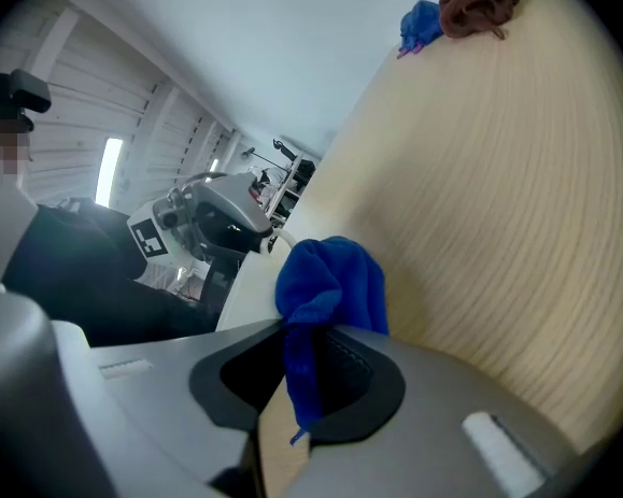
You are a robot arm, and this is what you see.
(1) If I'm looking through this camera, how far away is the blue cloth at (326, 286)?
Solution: The distance from the camera to the blue cloth at (326, 286) is 10.8 cm.
